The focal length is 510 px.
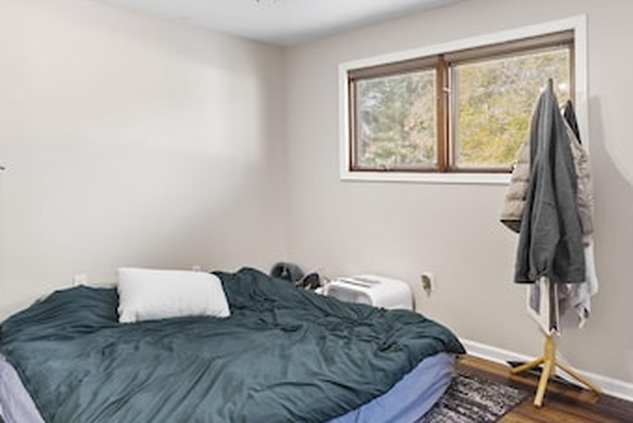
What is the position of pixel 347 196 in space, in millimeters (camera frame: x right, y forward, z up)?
(253, 4361, 137)

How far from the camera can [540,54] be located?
3.31 m

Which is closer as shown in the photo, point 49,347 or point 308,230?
point 49,347

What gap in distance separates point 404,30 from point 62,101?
2.51 metres

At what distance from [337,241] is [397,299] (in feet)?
2.80

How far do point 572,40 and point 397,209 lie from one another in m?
1.64

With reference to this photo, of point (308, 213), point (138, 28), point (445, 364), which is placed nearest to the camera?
point (445, 364)

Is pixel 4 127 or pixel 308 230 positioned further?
pixel 308 230

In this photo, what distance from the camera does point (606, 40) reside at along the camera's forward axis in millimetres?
2949

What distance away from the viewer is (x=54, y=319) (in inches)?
116

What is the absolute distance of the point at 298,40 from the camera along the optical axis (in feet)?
14.8

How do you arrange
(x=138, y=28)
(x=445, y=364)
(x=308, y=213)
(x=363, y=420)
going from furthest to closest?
(x=308, y=213) > (x=138, y=28) > (x=445, y=364) > (x=363, y=420)

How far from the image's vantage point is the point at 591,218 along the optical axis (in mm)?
2867

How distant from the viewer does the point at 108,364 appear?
94.5 inches

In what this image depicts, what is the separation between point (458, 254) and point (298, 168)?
173 centimetres

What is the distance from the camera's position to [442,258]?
376 centimetres

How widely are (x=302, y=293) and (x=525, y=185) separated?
5.27 feet

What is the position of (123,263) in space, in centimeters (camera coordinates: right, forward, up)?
(-140, 370, -37)

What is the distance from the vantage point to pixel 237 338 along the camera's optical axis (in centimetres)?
284

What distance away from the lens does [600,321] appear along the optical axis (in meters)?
3.09

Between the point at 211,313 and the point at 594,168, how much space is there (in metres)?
2.46

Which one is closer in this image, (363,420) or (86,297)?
(363,420)

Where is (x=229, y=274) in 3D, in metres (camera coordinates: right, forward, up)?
(-0.66, 3.87, -0.47)
